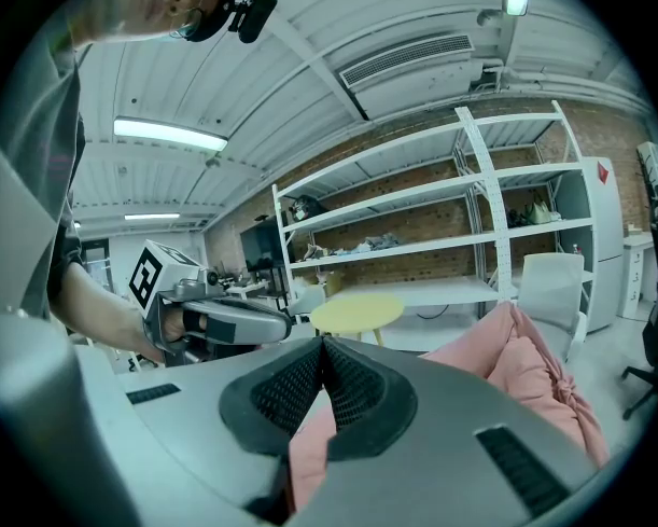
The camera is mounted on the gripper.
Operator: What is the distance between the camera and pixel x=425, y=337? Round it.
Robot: Around 1.3 m.
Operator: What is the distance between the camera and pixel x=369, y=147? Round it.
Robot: Around 1.7 m.
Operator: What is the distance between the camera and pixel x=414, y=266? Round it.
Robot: Around 1.7 m.
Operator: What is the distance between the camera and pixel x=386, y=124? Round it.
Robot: Around 1.5 m.
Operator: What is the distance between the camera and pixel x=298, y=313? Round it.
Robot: Around 1.6 m.
